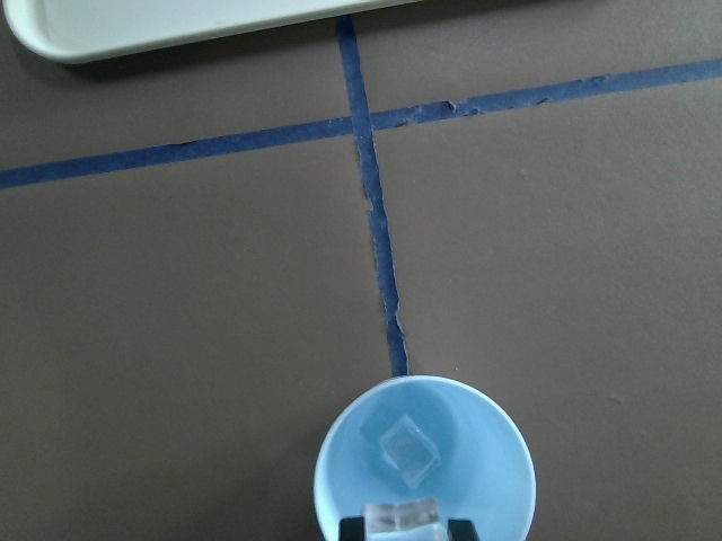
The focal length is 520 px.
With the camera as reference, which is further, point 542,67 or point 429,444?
point 542,67

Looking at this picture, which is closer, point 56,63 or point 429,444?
point 429,444

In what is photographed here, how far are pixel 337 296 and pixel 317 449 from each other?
0.078 m

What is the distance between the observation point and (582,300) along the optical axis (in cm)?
27.1

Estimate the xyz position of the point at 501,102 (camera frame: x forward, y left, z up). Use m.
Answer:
(0.279, -0.074, 0.089)

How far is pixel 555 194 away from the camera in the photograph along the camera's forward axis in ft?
0.903

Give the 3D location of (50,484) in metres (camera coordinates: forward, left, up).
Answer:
(0.264, 0.158, -0.109)

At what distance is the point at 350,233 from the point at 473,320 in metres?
0.078

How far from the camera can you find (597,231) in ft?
0.898

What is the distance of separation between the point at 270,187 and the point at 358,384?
113 millimetres

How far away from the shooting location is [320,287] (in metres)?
0.272

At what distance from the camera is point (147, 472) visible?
0.264 metres

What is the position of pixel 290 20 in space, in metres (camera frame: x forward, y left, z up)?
(0.276, 0.038, 0.132)

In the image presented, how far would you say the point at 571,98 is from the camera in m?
0.280

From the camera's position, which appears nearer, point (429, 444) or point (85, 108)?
point (429, 444)

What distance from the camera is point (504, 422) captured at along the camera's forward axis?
190mm

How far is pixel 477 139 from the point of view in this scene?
0.278 metres

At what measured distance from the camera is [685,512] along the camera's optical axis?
26.1 centimetres

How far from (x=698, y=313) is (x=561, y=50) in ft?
0.517

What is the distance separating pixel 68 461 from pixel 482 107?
283 millimetres

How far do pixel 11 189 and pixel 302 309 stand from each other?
16.8cm
